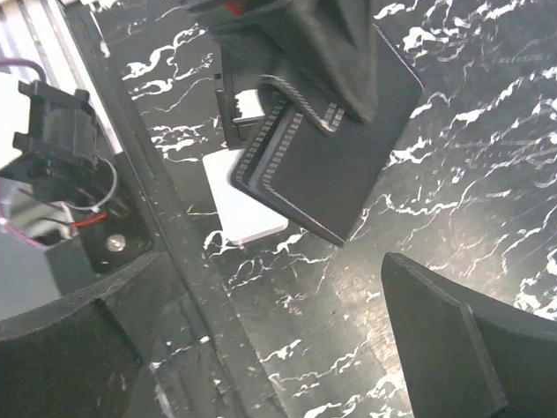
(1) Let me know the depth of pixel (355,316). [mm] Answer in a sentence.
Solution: The camera is separated from pixel (355,316) by 389 millimeters.
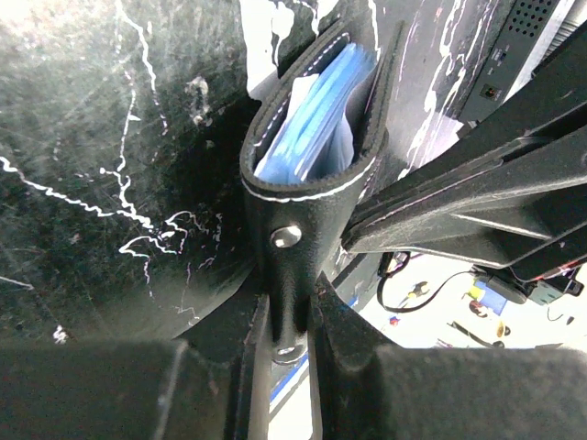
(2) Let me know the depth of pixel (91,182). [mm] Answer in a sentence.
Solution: The camera is separated from pixel (91,182) by 75 millimeters.
